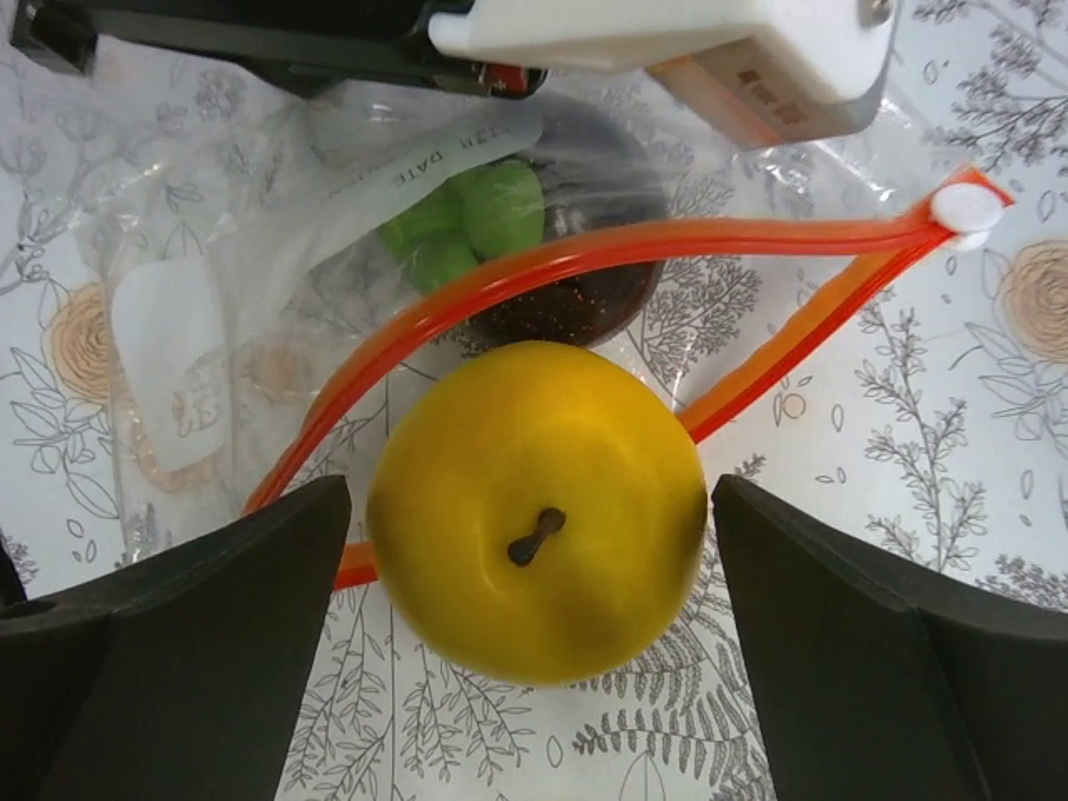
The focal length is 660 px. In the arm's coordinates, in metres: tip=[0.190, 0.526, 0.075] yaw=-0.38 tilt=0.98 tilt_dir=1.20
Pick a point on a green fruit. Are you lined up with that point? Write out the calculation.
Green fruit: at (491, 232)
Where the gripper would land if lowered vertically: (528, 492)
Offset right in the image ≈ -0.008 m
Offset up in the image ≈ 0.058 m
Image right, in the arm's axes = (cos(yaw), sin(yaw)) = (cos(-0.38), sin(-0.38)) = (0.929, -0.371)
Image up, in the arm's axes = (-sin(yaw), cos(yaw)) = (0.371, 0.929)
Move = offset right × image right + offset up × image up = -0.008 × (0.929, -0.371) + 0.058 × (0.371, 0.929) = (0.014, 0.057) m
Target = tip + move = (0.190, 0.526) + (0.014, 0.057) = (0.204, 0.583) m
Length of the move = √(0.014² + 0.057²) = 0.059 m
Lined up (within 0.02 m)? 0.059 ≥ 0.02, so no
